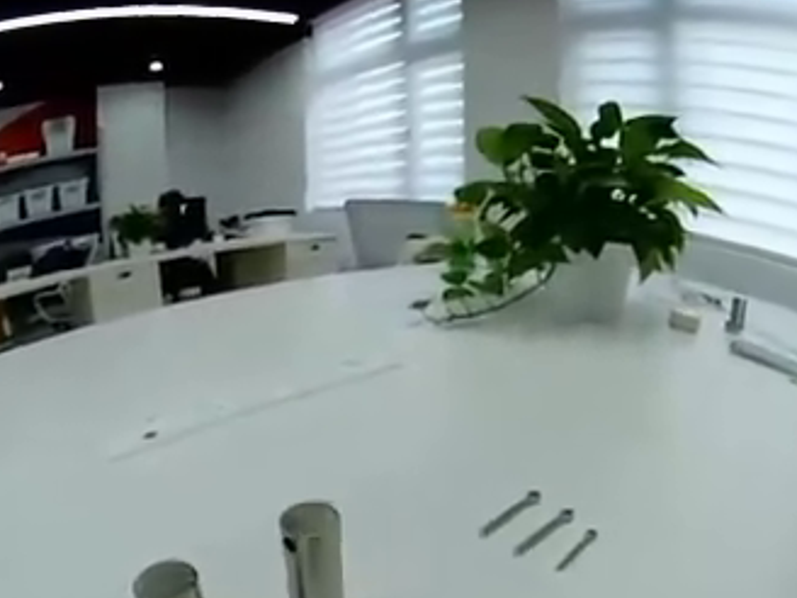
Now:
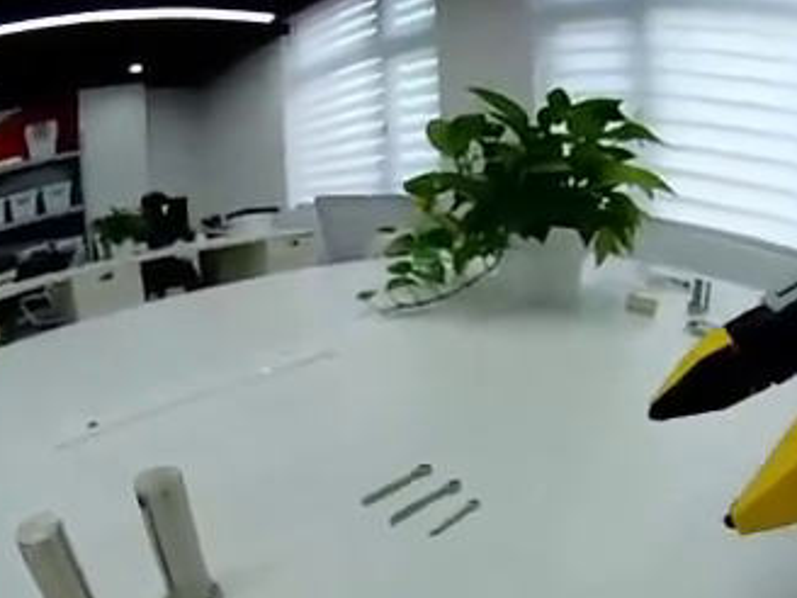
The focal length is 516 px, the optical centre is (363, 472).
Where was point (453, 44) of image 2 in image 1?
[478, 51]
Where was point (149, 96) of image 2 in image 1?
[168, 94]
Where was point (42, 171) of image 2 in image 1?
[58, 167]
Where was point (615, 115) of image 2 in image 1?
[668, 132]
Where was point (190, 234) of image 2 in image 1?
[208, 235]
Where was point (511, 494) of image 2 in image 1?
[628, 525]
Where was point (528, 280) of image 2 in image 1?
[575, 294]
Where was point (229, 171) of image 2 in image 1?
[248, 172]
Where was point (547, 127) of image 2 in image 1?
[599, 141]
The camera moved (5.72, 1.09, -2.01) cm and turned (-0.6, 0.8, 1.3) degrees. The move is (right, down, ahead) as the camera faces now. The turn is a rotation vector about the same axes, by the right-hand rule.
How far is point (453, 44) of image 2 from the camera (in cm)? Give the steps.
In image 1: (478, 51)
Lens distortion: too large to triangulate
Estimated depth ≈ 222.9 cm
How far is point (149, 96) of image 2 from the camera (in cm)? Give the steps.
In image 1: (168, 94)
Lens distortion: too large to triangulate
Estimated depth ≈ 396.7 cm
